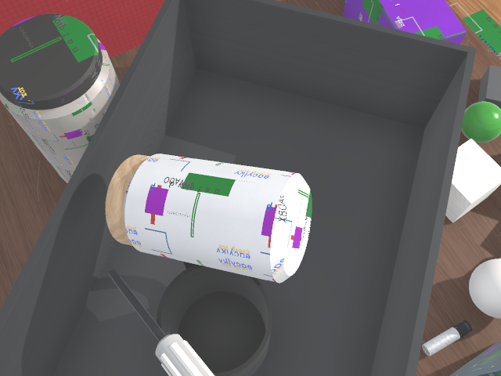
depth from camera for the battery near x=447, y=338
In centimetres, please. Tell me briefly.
Approximately 42.3 cm.
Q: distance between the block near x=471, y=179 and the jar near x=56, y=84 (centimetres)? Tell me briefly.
Roughly 34.6 cm.
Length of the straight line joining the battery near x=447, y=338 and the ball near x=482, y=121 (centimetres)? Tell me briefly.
Looks like 20.3 cm.
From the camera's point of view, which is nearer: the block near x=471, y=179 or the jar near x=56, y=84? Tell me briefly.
The jar sits closer.
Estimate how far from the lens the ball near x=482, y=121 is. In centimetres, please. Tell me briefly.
Estimated at 48.1 cm.
